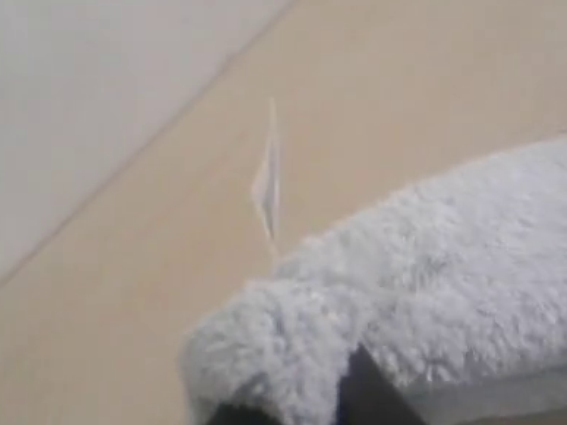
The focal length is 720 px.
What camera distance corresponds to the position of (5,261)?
0.539 metres

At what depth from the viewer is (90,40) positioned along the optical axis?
1.530 feet

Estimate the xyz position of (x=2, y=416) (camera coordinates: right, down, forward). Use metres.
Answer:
(-0.192, 0.140, 0.499)

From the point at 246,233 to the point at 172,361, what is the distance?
101mm

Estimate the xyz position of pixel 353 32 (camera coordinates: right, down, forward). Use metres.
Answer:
(0.054, -0.138, 0.557)

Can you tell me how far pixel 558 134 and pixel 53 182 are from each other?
0.352 metres

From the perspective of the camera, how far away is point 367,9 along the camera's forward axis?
22.16 inches

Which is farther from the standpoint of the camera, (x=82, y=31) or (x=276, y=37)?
(x=276, y=37)

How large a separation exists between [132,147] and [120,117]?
32 mm

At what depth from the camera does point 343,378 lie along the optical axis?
0.099 metres

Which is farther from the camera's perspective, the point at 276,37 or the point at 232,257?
the point at 276,37

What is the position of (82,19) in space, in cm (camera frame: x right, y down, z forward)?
(-12.3, -11.8, 45.1)

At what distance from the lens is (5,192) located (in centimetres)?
49.7

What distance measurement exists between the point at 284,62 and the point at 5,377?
30.8 cm

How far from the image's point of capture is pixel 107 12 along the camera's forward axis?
46.2 centimetres

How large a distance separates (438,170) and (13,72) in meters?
0.276

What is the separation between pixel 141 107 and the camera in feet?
1.771

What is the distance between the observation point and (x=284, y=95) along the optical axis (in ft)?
1.804

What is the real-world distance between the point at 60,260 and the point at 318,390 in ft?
1.561

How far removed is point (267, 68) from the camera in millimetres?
566

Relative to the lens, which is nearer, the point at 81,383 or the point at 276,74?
the point at 81,383
